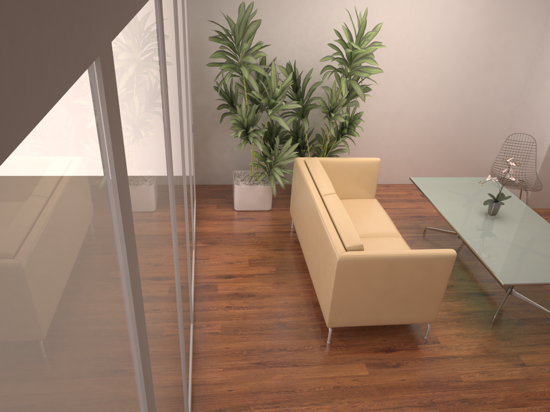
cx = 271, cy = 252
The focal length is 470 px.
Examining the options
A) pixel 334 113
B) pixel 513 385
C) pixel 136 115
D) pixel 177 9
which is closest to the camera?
pixel 136 115

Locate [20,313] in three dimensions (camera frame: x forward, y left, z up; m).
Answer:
(0.36, 0.19, -0.05)

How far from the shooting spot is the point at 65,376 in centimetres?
47

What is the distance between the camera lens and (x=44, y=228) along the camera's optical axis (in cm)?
42

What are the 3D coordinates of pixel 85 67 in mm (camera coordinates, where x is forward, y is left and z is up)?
(544, 213, 212)

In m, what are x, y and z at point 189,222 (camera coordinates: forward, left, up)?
(3.63, 0.63, 0.23)

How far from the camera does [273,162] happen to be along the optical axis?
5.04 meters

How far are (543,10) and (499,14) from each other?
506 millimetres

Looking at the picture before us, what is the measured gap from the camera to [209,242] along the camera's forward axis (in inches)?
187

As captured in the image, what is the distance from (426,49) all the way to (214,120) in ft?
8.20

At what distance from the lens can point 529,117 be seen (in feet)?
18.5

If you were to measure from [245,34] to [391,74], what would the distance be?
1.92 meters

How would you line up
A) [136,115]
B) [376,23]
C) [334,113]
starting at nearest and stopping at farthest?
[136,115] → [334,113] → [376,23]

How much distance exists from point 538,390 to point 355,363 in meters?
1.28

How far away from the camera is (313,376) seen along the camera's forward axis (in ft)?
10.9

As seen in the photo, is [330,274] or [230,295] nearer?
[330,274]

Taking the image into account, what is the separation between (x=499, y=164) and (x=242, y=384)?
4.81 meters

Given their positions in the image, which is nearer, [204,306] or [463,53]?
[204,306]

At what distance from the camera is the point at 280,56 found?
5144 mm

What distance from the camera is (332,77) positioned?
533cm

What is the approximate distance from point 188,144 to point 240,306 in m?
1.38

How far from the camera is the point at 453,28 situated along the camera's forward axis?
5.20 meters
